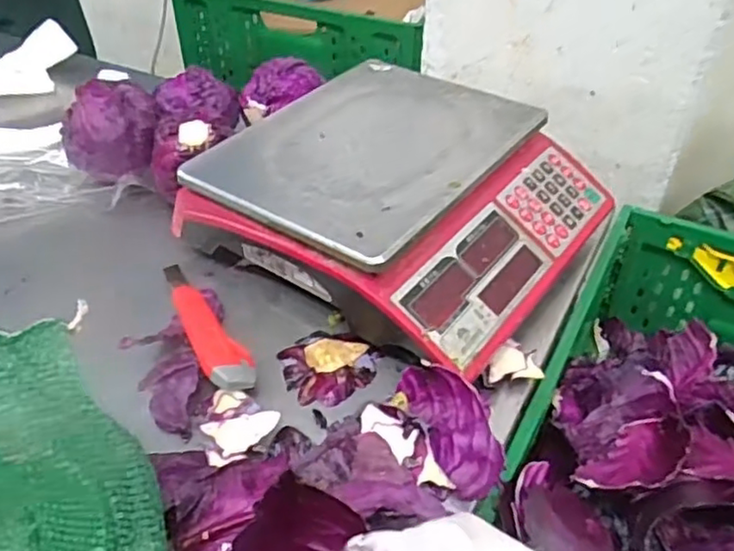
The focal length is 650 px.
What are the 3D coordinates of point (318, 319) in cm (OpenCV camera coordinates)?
(-4.3, 3.9, 58.0)

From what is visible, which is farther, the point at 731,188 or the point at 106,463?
the point at 731,188

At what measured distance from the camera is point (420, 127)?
0.64 meters

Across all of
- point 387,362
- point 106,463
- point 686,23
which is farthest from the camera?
point 686,23

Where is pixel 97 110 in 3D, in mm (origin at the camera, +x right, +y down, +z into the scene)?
(-274, -168, 667)

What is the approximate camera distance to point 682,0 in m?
0.98

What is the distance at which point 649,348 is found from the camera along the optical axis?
880 millimetres

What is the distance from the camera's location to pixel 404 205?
0.53m

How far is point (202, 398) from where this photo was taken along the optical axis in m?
0.51

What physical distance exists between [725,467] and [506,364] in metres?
0.18

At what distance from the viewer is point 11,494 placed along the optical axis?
0.39m

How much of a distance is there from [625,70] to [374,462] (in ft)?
2.97

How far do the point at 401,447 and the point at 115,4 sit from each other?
2173 mm

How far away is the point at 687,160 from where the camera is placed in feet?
5.61

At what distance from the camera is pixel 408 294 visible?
0.51 meters

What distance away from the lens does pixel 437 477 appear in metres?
0.45

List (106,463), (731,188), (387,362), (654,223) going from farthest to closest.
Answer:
(731,188) > (654,223) > (387,362) > (106,463)

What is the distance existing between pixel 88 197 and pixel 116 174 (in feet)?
0.15

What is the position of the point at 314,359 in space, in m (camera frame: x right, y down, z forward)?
(-0.043, 0.068, 0.528)

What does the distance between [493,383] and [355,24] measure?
0.98 meters

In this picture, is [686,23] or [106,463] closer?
[106,463]

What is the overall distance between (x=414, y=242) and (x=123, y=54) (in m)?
2.07

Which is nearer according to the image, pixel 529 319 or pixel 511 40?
pixel 529 319
